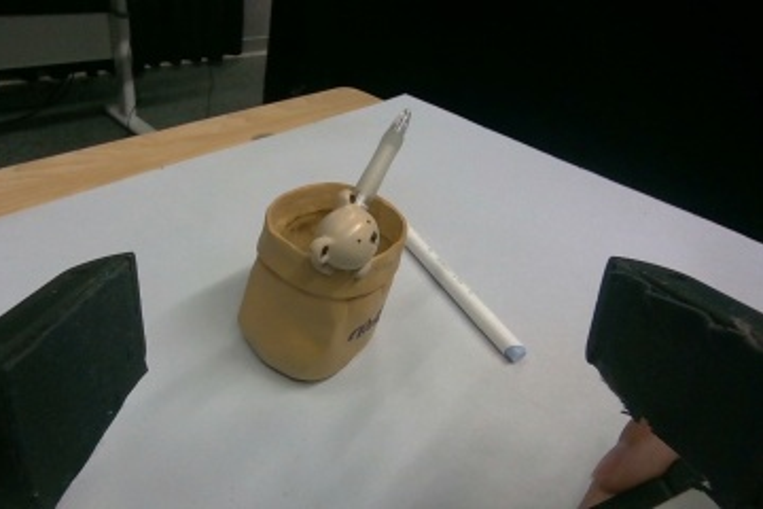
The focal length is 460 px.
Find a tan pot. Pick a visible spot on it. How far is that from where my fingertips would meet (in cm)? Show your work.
Where the fingertips would meet: pixel (361, 285), depth ≈ 11.4 cm
Tan pot: pixel (310, 312), depth ≈ 21.6 cm
Ahead = object depth − fingertip depth = 21.6 − 11.4 = 10.2 cm
Right of the fingertips ≈ -1.5 cm
Down from the fingertips ≈ 1.9 cm
Total distance = √(ahead² + right² + down²) = √(10.2² + (-1.5)² + 1.9²) = 10.5 cm
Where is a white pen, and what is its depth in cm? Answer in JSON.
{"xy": [488, 323], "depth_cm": 29.1}
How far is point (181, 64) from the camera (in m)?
2.353
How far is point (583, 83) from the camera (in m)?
0.960
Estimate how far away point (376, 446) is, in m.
0.222
